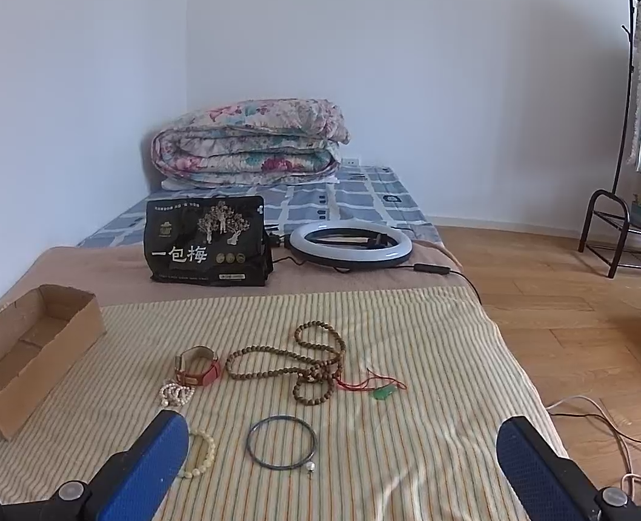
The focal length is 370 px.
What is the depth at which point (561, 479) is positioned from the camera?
6.2 centimetres

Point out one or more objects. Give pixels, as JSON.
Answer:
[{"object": "red cord", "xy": [354, 387]}, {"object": "thin dark bangle", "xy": [282, 443]}]

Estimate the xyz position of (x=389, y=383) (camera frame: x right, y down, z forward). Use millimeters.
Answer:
(80, 144, 416)

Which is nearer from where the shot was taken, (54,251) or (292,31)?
(54,251)

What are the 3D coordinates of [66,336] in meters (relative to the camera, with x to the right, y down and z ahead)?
(-0.346, 0.091, 0.414)

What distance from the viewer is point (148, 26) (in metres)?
1.16

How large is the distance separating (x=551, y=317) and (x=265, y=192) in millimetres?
1105

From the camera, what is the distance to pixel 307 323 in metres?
0.52

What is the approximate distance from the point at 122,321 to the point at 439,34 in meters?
1.79

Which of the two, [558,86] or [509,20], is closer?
[509,20]

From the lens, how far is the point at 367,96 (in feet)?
5.50

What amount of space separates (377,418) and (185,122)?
4.152ft

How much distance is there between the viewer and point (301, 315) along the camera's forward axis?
1.798 feet

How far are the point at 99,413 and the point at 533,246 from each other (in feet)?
6.36

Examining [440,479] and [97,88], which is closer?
[440,479]

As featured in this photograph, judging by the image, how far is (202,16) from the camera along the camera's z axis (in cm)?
149.8

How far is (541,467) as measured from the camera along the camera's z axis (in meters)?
0.07

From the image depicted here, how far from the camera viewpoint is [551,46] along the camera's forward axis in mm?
1468
